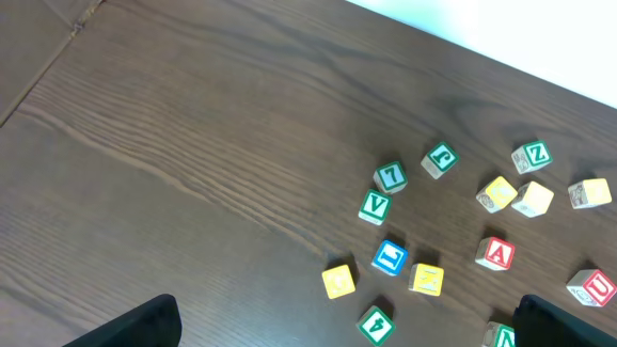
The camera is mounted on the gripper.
Query: Measure the sideways offset of the red-lettered wooden cube seen at column 591, row 287 from the jaws. Measure in centimeters. No need to be exact.
Result: right: 28cm
Query: State whether the blue cube seen at column 392, row 255 appears left or right of the gripper.
Result: right
Query: gripper has to go right for the yellow-topped cube seen at column 532, row 201? Reply YES or NO.
Result: YES
